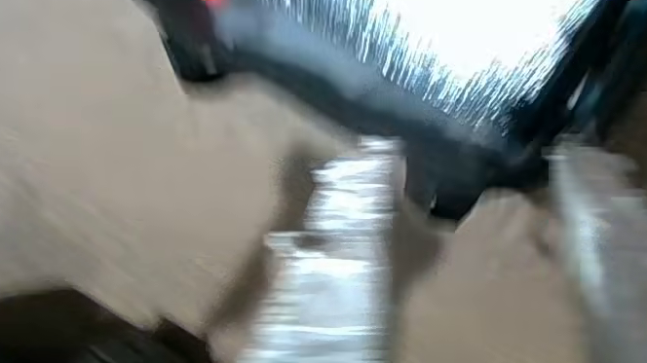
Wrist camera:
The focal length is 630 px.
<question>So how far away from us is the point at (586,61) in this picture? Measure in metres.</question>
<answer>Approx. 0.258 metres.</answer>
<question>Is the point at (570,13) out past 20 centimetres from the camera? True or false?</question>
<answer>True.</answer>
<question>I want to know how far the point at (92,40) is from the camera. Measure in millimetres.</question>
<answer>Approx. 520 millimetres.</answer>
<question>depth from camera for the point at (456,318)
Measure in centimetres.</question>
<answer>Approx. 47.9 centimetres.</answer>
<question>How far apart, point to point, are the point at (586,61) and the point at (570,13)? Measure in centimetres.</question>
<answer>Approx. 2.2 centimetres.</answer>
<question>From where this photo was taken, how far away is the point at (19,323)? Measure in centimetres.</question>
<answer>Approx. 63.4 centimetres.</answer>
